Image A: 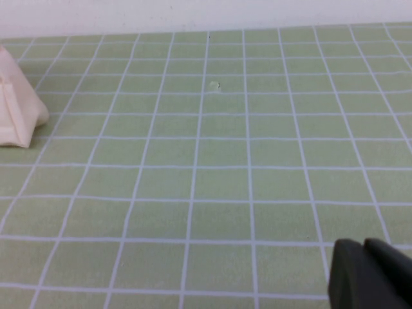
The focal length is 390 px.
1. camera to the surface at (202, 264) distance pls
About 28.0 centimetres.
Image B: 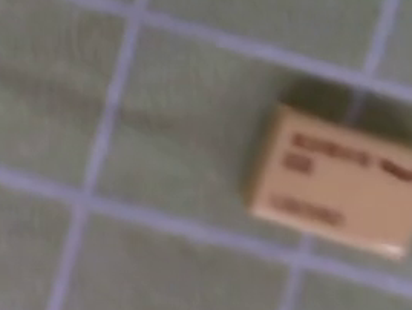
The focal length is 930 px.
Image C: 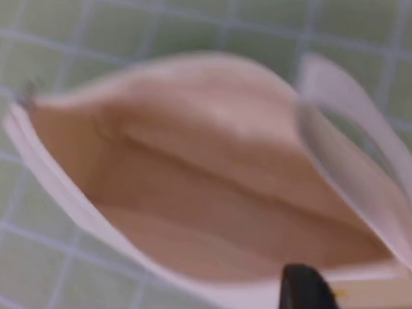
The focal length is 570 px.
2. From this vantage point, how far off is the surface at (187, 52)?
Depth: 36.0 centimetres.
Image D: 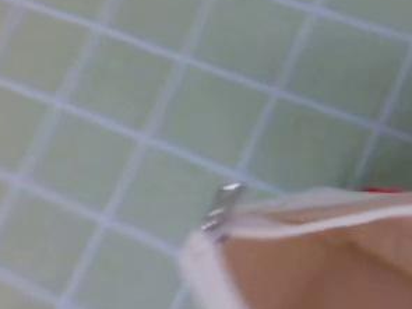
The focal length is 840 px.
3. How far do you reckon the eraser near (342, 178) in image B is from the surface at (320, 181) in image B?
Roughly 0.4 centimetres.
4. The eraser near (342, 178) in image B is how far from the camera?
Maybe 19.0 centimetres.
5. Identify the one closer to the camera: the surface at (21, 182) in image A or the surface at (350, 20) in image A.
The surface at (21, 182) in image A, I think.
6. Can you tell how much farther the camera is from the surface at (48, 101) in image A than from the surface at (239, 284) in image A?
Something like 16.6 centimetres.
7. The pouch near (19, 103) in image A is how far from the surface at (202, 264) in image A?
I'd say 21.2 centimetres.
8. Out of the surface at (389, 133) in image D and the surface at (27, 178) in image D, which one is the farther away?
the surface at (27, 178) in image D
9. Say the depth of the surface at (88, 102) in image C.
I'd say 32.8 centimetres.
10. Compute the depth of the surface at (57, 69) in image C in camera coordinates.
Its depth is about 37.5 centimetres.
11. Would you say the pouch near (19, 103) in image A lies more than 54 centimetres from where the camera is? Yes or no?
No.
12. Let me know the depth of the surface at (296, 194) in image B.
Roughly 19.0 centimetres.
